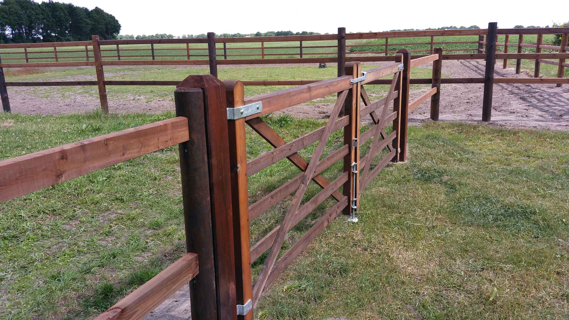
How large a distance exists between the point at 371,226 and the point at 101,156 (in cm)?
310

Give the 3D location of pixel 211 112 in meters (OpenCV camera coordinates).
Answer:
(-0.33, -0.21, 1.94)

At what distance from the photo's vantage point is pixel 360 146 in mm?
6980

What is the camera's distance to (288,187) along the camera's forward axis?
3.24 meters

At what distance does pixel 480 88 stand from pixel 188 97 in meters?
13.2

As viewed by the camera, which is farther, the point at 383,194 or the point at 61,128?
the point at 61,128

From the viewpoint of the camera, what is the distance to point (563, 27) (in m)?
8.57

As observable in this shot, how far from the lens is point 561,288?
311 centimetres

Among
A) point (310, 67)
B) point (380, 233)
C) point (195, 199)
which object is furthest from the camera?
point (310, 67)

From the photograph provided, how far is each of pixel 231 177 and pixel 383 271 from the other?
171 centimetres

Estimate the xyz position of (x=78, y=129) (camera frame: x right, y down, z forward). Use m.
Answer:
(-3.70, -0.54, 7.70)

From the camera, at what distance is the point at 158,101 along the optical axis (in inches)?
469

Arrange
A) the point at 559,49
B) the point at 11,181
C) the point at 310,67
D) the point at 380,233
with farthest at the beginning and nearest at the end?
the point at 310,67 → the point at 559,49 → the point at 380,233 → the point at 11,181

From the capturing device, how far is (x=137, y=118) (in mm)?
8828

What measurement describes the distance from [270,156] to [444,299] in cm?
159

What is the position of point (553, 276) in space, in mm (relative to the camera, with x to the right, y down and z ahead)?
(2053, 888, 3258)

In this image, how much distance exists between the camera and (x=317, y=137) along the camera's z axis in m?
3.64

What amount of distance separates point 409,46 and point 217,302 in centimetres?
3481

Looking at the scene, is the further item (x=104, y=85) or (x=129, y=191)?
(x=104, y=85)

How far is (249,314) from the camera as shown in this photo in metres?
2.48

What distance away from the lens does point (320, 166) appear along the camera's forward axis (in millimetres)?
3756

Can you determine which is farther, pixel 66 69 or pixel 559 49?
pixel 66 69

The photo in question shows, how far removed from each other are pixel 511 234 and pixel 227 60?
7.25 m
